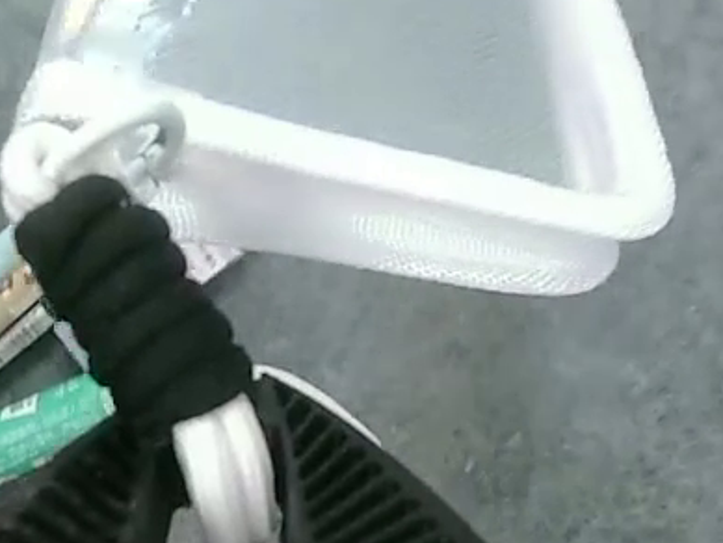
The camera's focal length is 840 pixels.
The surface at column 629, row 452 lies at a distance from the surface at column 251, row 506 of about 21 cm.
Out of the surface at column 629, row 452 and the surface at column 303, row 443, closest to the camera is the surface at column 303, row 443.
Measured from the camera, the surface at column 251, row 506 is 10 cm away.
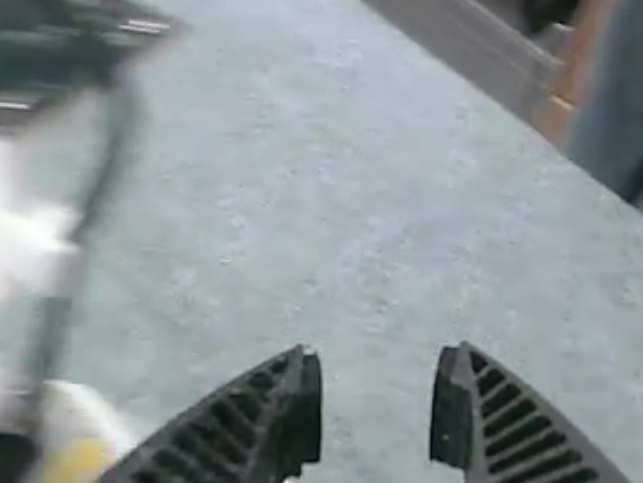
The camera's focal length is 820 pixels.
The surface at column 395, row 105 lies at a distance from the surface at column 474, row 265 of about 14 cm.
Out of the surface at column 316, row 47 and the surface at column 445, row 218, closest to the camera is the surface at column 445, row 218.
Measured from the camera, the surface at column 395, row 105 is 57 cm away.
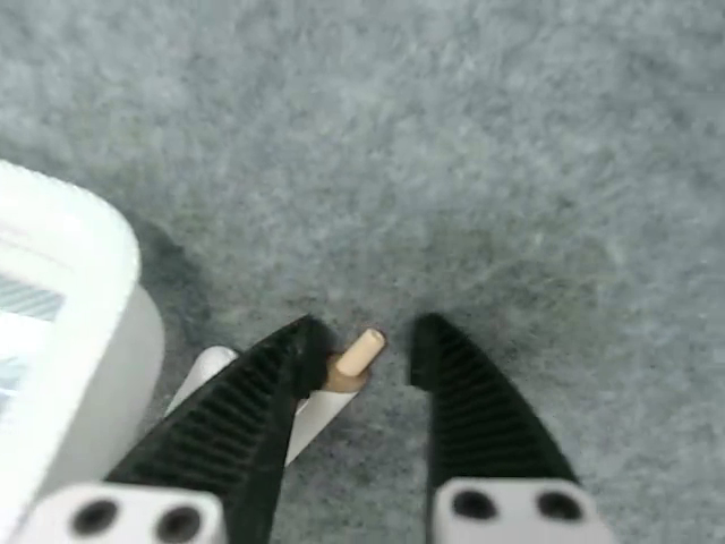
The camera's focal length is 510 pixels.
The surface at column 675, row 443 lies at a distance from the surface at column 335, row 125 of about 11 cm.
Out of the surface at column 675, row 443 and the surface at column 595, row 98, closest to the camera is the surface at column 595, row 98.
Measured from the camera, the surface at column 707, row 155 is 9 cm away.
